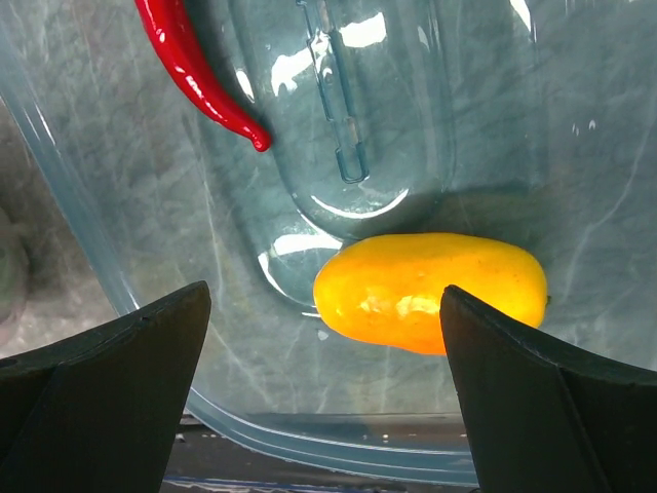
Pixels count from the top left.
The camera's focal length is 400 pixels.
Q: Say whether the arm needs to shift left or right to align with the red chili near (x=190, y=62). Reply in plain English.
A: For alignment with the red chili near (x=190, y=62), the direction of travel is left.
Q: How far forward, along the gripper's axis, is the teal tray near (x=308, y=437) from the tips of the jaws? Reply in plain English.
A: For the fingertips to be even with the teal tray near (x=308, y=437), the arm must advance 0.9 centimetres.
Q: Quick one: is the teal tray near (x=308, y=437) leftward of the tool tip? Return a boolean.
A: True
Q: By how much should the gripper move forward to bring its tips level with the red chili near (x=190, y=62)? Reply in plain English.
A: The forward offset of the red chili near (x=190, y=62) from the gripper's fingertips along the tool axis is 11.9 centimetres.
